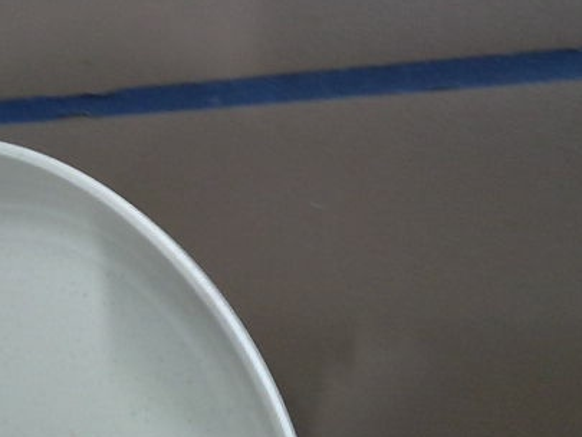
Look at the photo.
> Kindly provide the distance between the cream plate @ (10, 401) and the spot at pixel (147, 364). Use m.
Close to 0.048 m.
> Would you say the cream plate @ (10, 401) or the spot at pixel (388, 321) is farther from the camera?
The spot at pixel (388, 321) is the more distant one.
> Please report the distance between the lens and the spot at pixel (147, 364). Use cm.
Its depth is about 17.7 cm.
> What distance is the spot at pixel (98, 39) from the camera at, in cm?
It's about 24.7 cm away.
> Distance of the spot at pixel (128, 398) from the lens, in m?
Around 0.179 m.
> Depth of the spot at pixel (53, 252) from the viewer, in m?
It's roughly 0.182 m from the lens.
